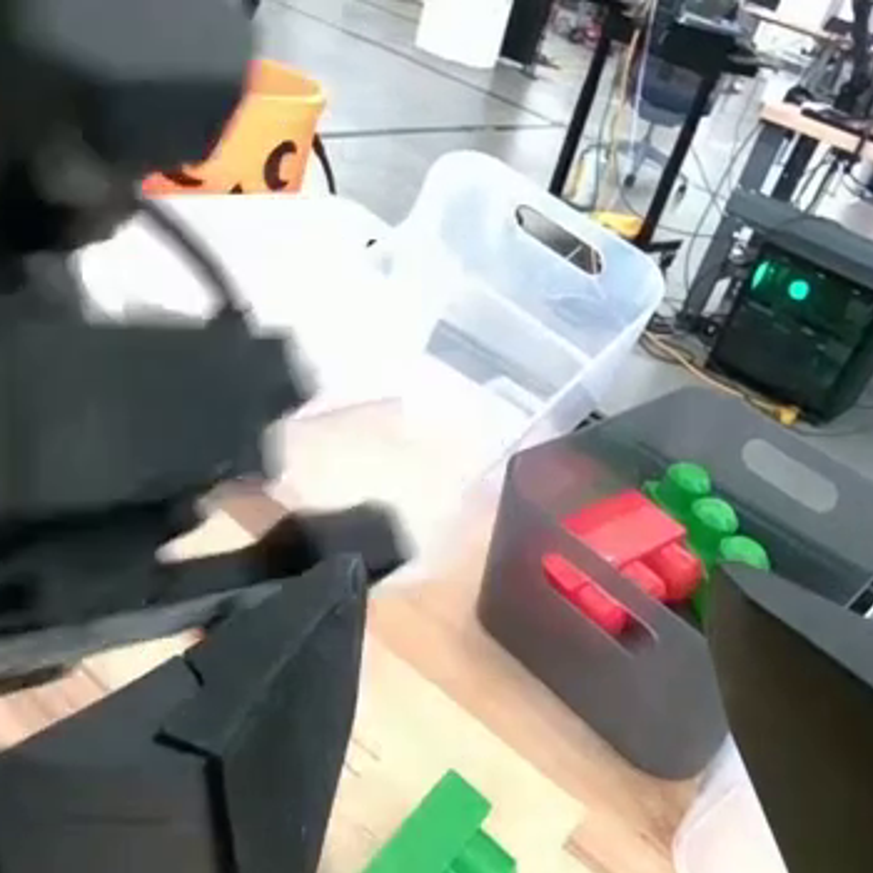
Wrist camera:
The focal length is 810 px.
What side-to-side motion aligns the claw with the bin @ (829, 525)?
right by 19.0 cm
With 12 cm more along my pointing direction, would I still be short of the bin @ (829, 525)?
yes
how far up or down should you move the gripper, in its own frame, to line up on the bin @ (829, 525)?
down by 13.7 cm
